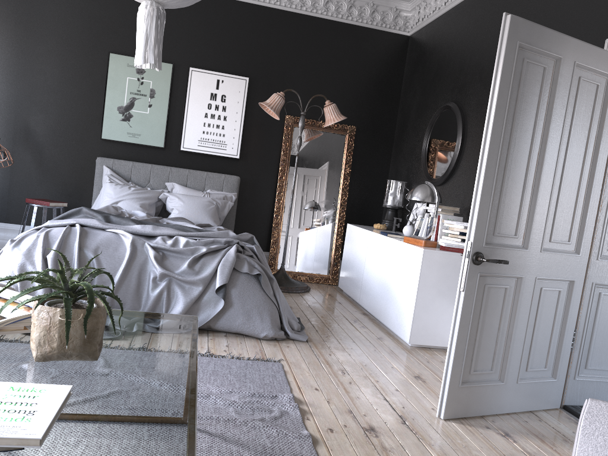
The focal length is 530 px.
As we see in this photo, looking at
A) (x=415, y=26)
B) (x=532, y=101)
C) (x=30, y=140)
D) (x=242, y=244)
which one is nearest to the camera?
(x=532, y=101)

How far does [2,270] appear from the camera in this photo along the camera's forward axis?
400cm

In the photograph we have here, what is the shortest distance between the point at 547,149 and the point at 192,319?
232cm

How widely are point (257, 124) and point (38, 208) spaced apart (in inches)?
117

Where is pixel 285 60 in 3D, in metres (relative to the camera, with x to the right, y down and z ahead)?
(-0.24, -2.35, 6.97)

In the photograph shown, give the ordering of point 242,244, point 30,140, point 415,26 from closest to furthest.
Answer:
point 242,244 < point 30,140 < point 415,26

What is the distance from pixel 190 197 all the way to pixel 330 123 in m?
1.91

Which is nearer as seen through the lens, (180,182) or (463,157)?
(463,157)

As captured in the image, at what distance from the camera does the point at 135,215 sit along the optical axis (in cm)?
558

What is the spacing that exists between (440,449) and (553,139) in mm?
1942

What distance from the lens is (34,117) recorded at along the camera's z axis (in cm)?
647

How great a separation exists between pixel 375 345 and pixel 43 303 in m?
3.19

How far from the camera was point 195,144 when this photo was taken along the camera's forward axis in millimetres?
6824

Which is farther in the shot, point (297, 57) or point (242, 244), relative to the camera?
point (297, 57)

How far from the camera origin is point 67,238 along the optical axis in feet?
13.9

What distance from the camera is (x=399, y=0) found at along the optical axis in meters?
7.03

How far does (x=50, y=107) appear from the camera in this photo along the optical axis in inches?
256

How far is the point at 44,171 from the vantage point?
656 cm

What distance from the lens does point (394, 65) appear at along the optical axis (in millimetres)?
7257

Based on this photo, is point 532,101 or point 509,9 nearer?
point 532,101

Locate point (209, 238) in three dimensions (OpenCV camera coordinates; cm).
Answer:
(-84, 0, 467)

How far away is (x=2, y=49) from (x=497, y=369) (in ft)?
21.2

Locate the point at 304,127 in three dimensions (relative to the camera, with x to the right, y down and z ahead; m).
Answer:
(0.01, -1.49, 7.07)
